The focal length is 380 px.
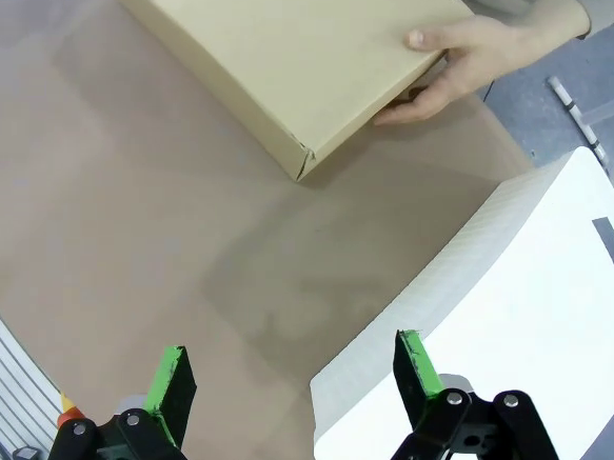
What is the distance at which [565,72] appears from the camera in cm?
104.0

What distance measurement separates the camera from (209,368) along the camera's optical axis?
0.35 metres

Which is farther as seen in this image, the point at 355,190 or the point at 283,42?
the point at 355,190

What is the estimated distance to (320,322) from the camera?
35.4 centimetres

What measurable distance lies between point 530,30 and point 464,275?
0.22 meters

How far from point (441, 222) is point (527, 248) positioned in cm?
12.9

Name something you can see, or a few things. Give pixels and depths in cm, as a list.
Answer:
- box [299,47]: 26.4 cm

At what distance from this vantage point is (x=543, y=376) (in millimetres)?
287

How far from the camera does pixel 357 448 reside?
0.25 m

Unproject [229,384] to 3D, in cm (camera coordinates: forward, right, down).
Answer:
(35.1, -7.6, 15.2)

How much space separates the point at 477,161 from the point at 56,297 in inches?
19.35

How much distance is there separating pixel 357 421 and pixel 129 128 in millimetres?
373

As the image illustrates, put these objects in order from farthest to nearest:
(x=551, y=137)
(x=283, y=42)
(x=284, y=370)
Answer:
(x=551, y=137) > (x=284, y=370) > (x=283, y=42)

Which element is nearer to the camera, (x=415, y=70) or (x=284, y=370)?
(x=415, y=70)

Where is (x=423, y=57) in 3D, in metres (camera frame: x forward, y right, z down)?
(0.263, 0.089, -0.131)

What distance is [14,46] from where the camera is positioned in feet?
1.38

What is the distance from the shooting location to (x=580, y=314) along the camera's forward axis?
28.8 cm

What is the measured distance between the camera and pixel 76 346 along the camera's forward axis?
36.9 centimetres
